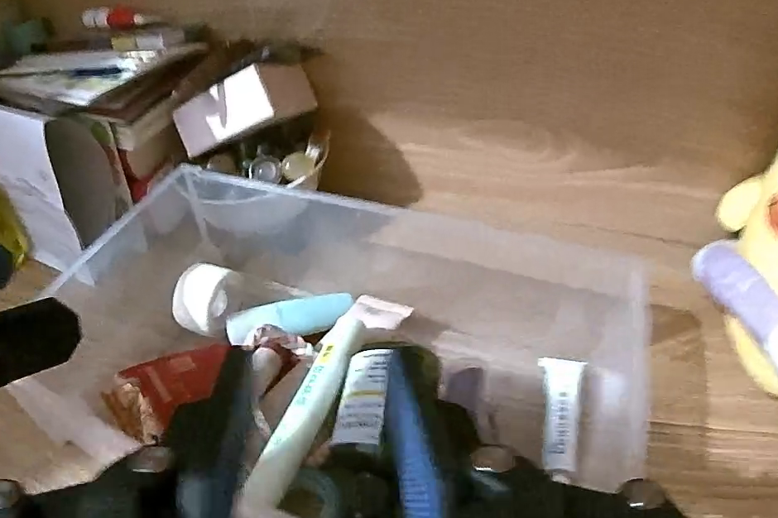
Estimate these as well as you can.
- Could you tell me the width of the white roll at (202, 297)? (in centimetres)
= 3.2
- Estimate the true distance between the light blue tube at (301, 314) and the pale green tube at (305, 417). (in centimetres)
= 7.6
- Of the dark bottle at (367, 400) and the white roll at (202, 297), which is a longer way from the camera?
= white roll
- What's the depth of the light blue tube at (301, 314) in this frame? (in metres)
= 0.276
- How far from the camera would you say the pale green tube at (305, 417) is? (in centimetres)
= 20.9
